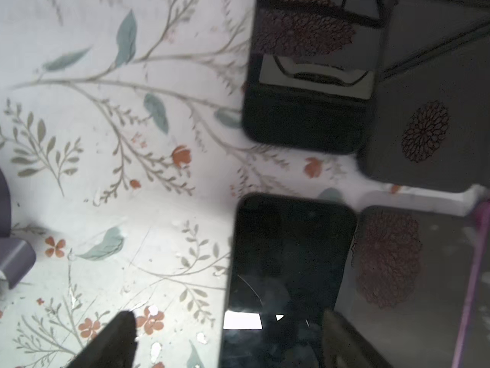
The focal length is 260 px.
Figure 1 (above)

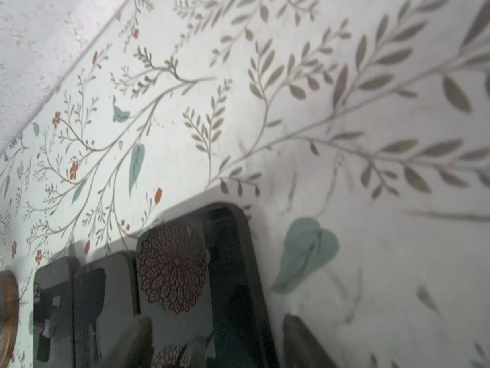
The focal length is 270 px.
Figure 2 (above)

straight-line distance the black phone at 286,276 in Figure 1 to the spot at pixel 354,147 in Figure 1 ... 8 cm
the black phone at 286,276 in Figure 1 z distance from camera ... 16 cm
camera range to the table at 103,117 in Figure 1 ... 14 cm
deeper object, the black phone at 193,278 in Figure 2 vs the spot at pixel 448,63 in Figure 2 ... the black phone at 193,278 in Figure 2
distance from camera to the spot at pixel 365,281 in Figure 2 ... 9 cm
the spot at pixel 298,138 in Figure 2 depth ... 11 cm
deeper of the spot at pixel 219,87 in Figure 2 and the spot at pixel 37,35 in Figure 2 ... the spot at pixel 37,35 in Figure 2
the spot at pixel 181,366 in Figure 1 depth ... 16 cm
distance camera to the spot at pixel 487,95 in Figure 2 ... 8 cm
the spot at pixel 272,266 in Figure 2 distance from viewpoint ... 11 cm
